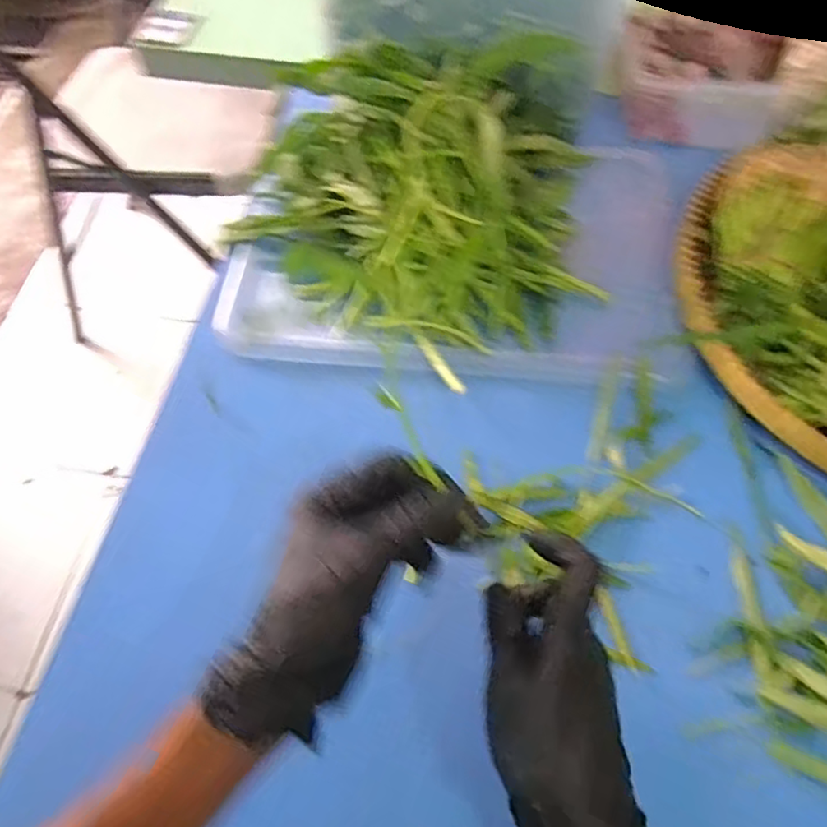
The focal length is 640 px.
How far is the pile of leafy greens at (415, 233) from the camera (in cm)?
52.7
